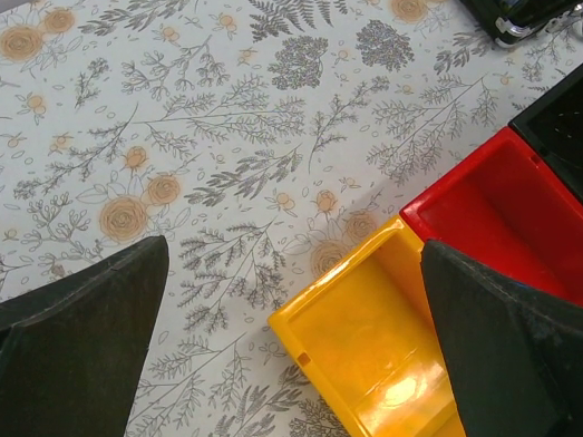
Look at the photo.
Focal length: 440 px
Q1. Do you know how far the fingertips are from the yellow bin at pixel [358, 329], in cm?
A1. 23.5 centimetres

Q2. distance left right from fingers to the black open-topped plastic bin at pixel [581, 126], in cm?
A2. 27.3 centimetres right

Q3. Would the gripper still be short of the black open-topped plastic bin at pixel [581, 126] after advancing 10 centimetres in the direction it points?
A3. yes

